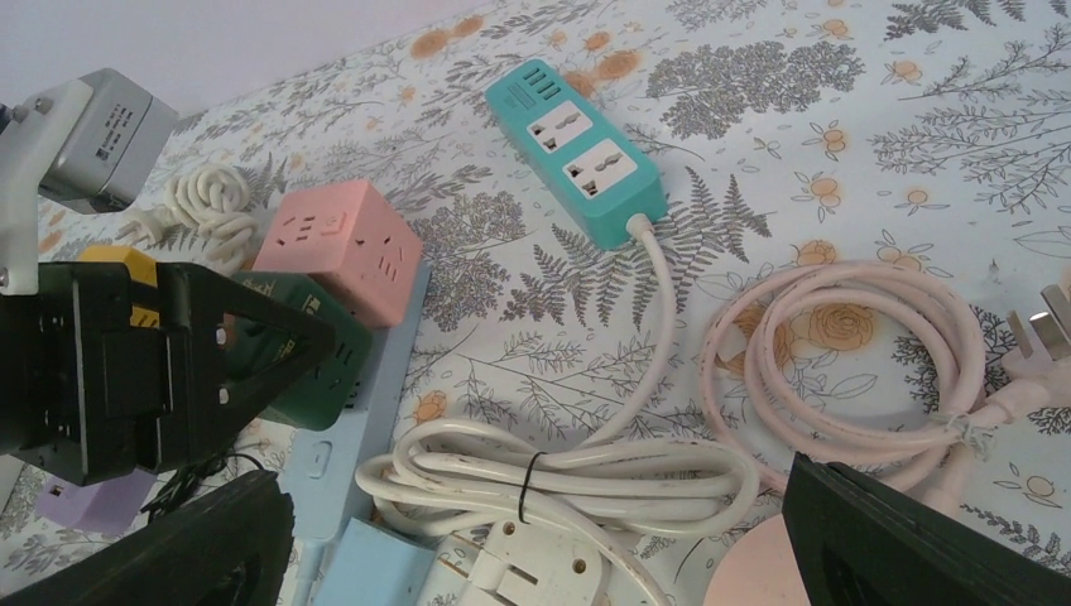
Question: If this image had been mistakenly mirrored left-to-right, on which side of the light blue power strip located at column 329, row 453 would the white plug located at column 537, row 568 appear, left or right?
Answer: left

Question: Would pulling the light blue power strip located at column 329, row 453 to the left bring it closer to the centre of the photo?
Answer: no

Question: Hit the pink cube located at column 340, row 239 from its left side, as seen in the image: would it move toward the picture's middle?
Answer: yes

